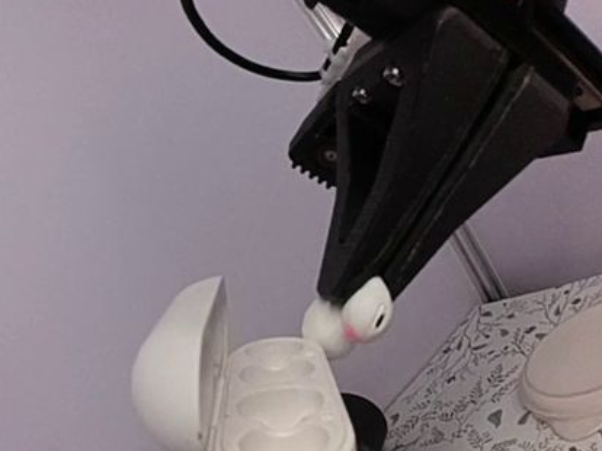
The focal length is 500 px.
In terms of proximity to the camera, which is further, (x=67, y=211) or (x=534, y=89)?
(x=67, y=211)

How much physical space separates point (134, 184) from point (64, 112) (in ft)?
0.410

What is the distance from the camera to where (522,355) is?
567 millimetres

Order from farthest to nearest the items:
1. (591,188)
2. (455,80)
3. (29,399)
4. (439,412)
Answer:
(591,188) > (439,412) > (29,399) > (455,80)

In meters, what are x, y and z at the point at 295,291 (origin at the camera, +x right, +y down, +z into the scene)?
(-0.006, 0.085, 0.637)

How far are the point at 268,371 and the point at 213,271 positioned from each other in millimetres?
502

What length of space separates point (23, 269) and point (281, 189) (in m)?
0.349

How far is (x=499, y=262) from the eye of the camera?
0.796m

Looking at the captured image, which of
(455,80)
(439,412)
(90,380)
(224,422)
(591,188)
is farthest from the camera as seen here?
(591,188)

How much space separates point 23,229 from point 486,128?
0.509 m

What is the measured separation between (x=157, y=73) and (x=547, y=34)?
23.03 inches

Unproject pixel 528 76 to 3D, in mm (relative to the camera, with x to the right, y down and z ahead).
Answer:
(58, -38, 113)

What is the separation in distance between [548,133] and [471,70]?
1.11 inches

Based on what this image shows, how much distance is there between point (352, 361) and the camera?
652mm

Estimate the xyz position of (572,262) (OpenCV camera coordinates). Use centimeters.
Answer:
(42.2, 5.8, 69.2)

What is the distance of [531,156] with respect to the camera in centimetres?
12.0

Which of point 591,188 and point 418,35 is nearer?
point 418,35

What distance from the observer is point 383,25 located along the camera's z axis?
0.452 ft

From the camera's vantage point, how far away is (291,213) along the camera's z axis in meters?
0.669

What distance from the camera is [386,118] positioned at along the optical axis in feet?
0.496

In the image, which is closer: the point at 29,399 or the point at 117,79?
the point at 29,399

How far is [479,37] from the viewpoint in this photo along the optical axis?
0.358ft

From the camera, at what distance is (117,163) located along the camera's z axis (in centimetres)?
56.1
